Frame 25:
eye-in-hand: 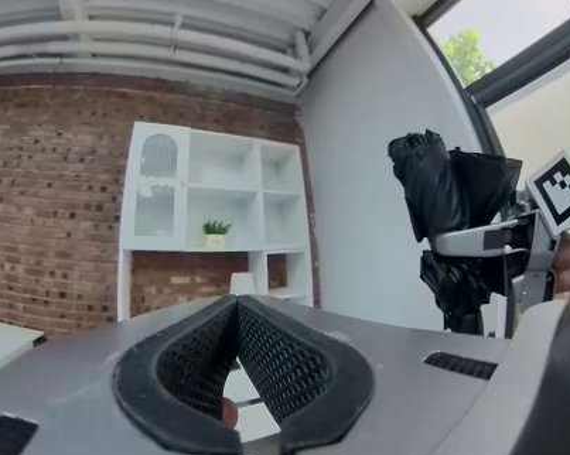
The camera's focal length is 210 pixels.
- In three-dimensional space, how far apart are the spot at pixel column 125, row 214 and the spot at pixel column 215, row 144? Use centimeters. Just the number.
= 65.6
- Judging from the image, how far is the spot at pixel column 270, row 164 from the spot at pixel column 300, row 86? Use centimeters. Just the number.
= 71.3
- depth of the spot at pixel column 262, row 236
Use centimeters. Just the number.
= 114.7
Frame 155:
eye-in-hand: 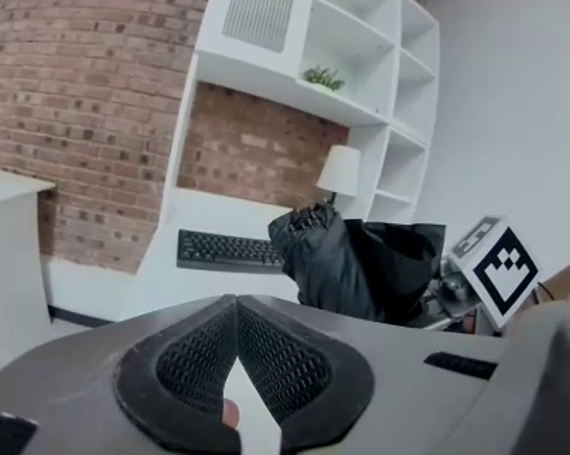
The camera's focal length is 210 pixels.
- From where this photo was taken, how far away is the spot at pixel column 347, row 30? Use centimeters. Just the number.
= 61.2
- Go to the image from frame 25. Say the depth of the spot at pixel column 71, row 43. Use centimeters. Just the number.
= 58.2
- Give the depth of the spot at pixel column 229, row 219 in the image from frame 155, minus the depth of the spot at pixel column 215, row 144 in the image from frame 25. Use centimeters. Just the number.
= -35.0
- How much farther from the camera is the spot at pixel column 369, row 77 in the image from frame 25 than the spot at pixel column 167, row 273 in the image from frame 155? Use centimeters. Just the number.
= 78.3
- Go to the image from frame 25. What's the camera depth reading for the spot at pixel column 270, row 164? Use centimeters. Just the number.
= 144.7
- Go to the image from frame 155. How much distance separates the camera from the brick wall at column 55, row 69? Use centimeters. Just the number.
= 38.8
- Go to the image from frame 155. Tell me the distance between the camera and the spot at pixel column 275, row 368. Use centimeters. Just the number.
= 8.7
